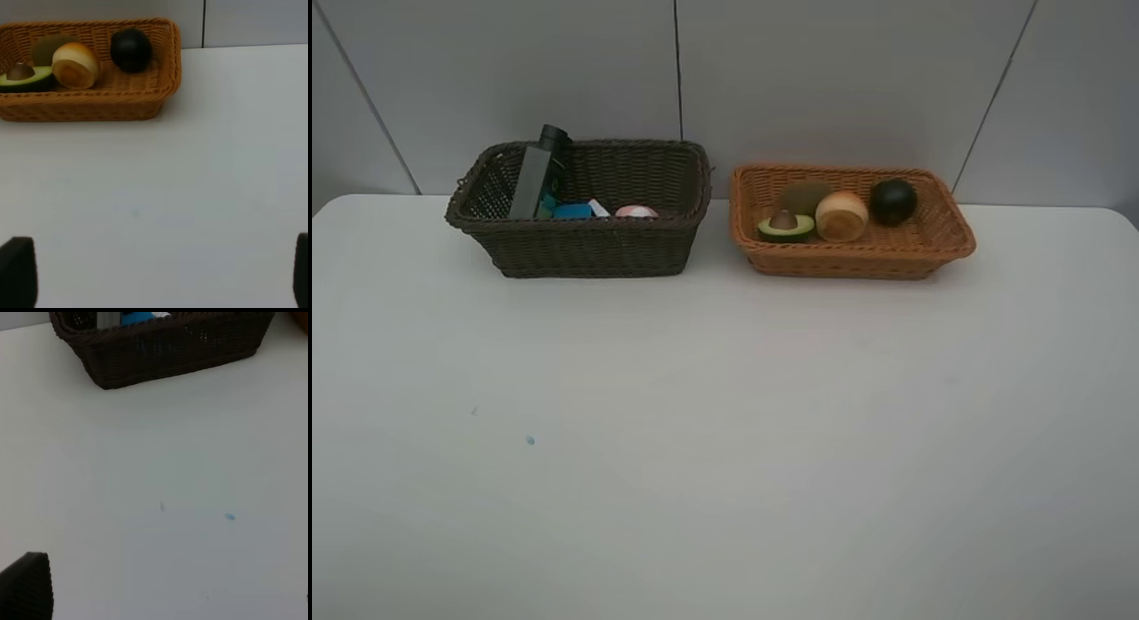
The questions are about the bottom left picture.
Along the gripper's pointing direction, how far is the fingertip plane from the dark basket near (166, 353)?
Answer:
29.5 centimeters more.
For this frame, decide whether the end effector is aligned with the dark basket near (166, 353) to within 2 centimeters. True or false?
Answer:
false
